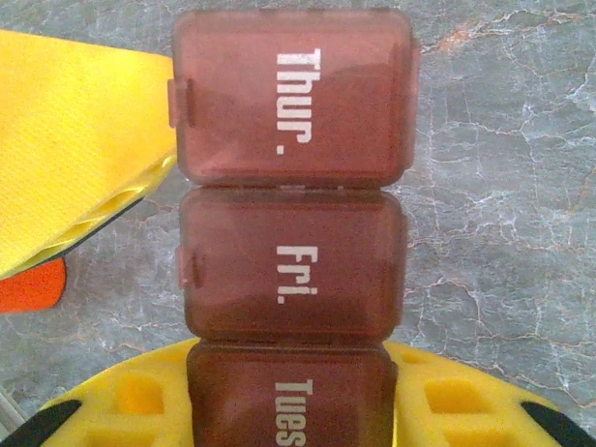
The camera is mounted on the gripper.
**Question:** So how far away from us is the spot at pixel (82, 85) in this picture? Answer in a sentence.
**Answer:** In camera coordinates, the spot at pixel (82, 85) has a depth of 7.1 centimetres.

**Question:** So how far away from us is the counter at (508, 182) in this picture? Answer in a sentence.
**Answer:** In camera coordinates, the counter at (508, 182) has a depth of 17.6 centimetres.

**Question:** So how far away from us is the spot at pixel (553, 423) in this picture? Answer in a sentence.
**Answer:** In camera coordinates, the spot at pixel (553, 423) has a depth of 5.8 centimetres.

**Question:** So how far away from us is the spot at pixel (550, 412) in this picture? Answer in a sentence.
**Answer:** In camera coordinates, the spot at pixel (550, 412) has a depth of 6.1 centimetres.

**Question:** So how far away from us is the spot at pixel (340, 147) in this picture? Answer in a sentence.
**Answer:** In camera coordinates, the spot at pixel (340, 147) has a depth of 6.2 centimetres.

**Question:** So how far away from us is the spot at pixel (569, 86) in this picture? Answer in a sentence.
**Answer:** In camera coordinates, the spot at pixel (569, 86) has a depth of 16.9 centimetres.

